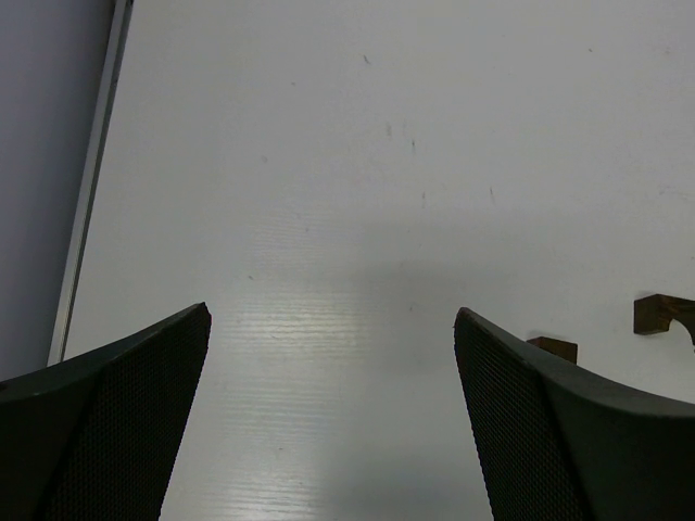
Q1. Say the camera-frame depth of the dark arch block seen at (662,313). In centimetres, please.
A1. Approximately 33.4 cm

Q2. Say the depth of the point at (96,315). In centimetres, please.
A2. Approximately 36.1 cm

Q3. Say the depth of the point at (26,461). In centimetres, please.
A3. Approximately 6.7 cm

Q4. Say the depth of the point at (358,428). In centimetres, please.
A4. Approximately 33.7 cm

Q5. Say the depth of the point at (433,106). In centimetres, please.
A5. Approximately 42.3 cm

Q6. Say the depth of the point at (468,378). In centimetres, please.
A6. Approximately 13.0 cm

